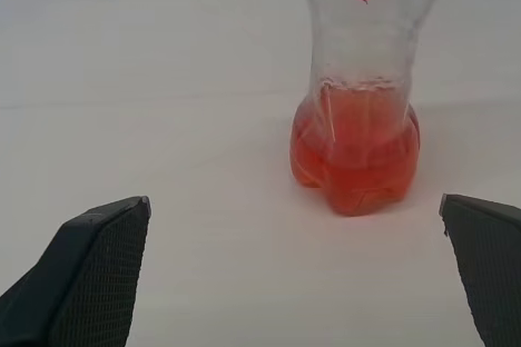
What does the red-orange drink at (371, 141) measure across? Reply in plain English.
0.06 m

